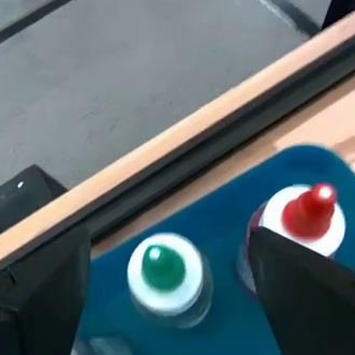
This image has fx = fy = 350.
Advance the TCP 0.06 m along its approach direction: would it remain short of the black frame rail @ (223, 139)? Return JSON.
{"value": true}

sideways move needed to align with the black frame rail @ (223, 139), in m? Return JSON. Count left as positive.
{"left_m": -0.043}

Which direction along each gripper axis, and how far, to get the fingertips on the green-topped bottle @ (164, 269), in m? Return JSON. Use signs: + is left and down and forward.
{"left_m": 0.002, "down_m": 0.008, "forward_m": -0.001}

